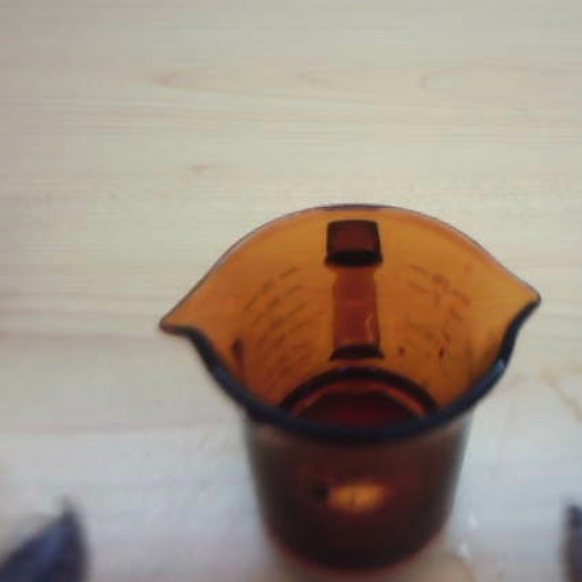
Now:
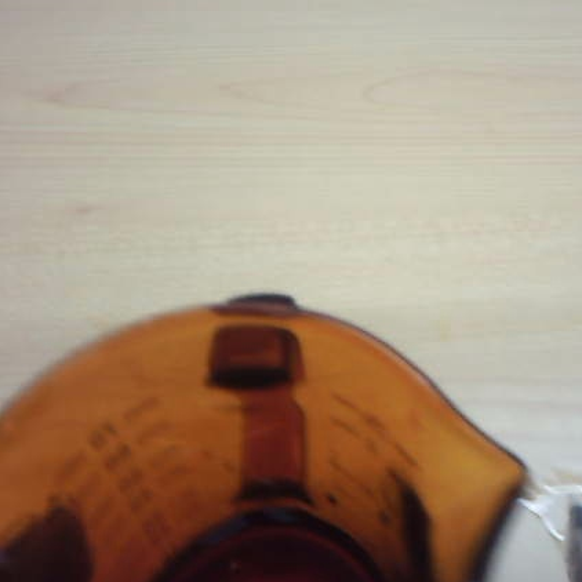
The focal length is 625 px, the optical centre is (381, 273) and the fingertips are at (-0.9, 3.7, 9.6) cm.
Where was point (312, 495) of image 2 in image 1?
[386, 351]
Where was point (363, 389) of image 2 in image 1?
[431, 257]
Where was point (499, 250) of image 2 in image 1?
[531, 207]
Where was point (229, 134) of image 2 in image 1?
[308, 113]
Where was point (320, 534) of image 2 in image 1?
[389, 383]
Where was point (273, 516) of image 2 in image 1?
[362, 371]
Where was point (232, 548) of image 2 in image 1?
[332, 392]
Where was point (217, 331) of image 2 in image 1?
[330, 224]
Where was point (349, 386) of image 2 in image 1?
[420, 257]
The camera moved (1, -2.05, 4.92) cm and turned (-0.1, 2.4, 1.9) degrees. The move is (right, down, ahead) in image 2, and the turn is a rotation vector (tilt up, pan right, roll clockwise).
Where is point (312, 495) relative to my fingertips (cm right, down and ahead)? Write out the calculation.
Same point in image 1: (386, 351)
Lens distortion: small
Corrected for the turn = (386, 351) rotated by (0.1, -2.4, -1.9) degrees = (362, 350)
Parallax in y = 350 - 495 = -145 px
Pixels from centre = 350 - 273 = 77 px
Depth = (focal length × move down - pixels from centre × move ahead) / parallax = (625 × (-2.05) - 77 × 4.92) / (-145) = (-1281.25 - 378.84) / (-145) = -1660.09 / (-145) = 11.4 cm
Right of the camera = (x - centre x) × depth / focal length = (312 - 381) × 11.4 / 625 = -1.3 cm
Down from the camera = (y - centre y) × depth / focal length = (495 - 273) × 11.4 / 625 = 4.0 cm
Offset = (right, down, depth) - fingertips = (-1.3, 4.0, 11.4) - (-0.9, 3.7, 9.6) = (-0.4, 0.3, 1.8) cm
Between the fingers? maybe
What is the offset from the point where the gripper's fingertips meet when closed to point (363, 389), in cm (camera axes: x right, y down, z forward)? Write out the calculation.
Same point in image 1: (431, 257)
Lens distortion: small
Corrected for the turn = (431, 257) rotated by (0.1, -2.4, -1.9) degrees = (404, 255)
Parallax in y = 255 - 389 = -134 px
Pixels from centre = 255 - 273 = -18 px
Depth = (focal length × move down - pixels from centre × move ahead) / parallax = (625 × (-2.05) - (-18) × 4.92) / (-134) = (-1281.25 - (-88.56)) / (-134) = -1192.69 / (-134) = 8.9 cm
Right of the camera = (x - centre x) × depth / focal length = (363 - 381) × 8.9 / 625 = -0.3 cm
Down from the camera = (y - centre y) × depth / focal length = (389 - 273) × 8.9 / 625 = 1.7 cm
Offset = (right, down, depth) - fingertips = (-0.3, 1.7, 8.9) - (-0.9, 3.7, 9.6) = (0.6, -2.0, -0.7) cm
Between the fingers? no
